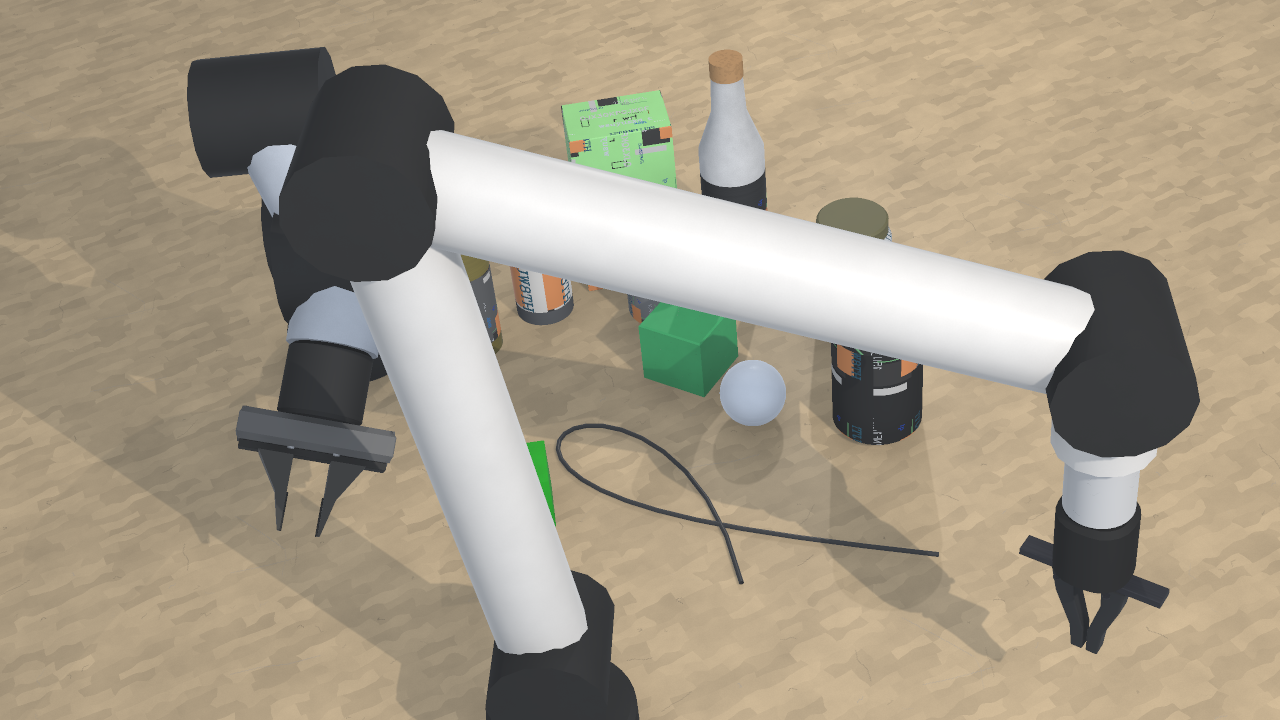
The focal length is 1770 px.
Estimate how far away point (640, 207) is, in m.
0.966
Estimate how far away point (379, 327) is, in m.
1.011
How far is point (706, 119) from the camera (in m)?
1.903
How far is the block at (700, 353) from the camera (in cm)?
164.1
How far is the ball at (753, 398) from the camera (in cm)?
149.8
